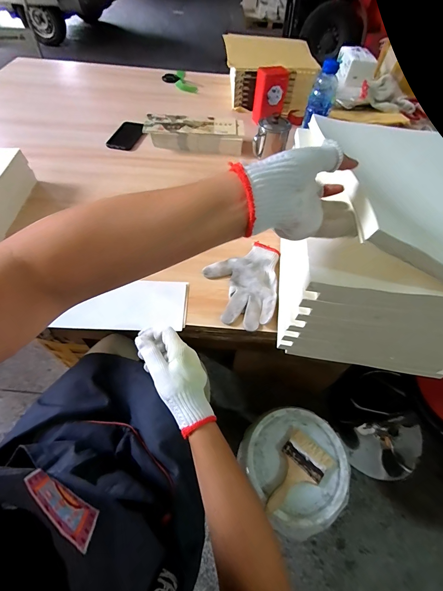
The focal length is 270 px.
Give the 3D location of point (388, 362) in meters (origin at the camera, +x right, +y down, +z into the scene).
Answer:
(0.268, 0.108, 0.441)

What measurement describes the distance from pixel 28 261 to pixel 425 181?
64.1cm

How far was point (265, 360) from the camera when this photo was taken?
42.93 inches

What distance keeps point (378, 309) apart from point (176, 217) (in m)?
0.272

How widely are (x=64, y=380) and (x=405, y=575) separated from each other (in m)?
1.213

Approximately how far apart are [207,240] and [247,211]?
4.5cm

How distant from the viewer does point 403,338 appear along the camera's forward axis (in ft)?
1.271

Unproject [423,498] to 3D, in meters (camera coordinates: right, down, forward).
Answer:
(0.791, 0.795, 1.075)

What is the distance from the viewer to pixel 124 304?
505 millimetres

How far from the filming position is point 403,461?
1.195 m

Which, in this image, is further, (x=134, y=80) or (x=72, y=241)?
(x=134, y=80)

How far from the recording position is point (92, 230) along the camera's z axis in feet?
0.717

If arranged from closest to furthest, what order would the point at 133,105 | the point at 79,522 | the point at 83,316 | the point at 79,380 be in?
1. the point at 79,522
2. the point at 83,316
3. the point at 79,380
4. the point at 133,105

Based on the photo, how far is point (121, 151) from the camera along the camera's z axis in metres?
0.800

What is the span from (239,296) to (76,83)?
3.631ft

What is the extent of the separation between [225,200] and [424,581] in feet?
4.528

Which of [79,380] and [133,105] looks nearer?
[79,380]

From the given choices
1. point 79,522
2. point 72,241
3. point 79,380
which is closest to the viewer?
point 72,241

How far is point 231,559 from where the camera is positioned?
29.0 cm

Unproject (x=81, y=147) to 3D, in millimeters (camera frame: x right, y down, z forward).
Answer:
(-402, -425, 790)

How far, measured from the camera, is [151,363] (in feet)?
1.242

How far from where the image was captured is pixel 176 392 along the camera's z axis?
356 millimetres

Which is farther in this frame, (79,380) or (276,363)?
(276,363)
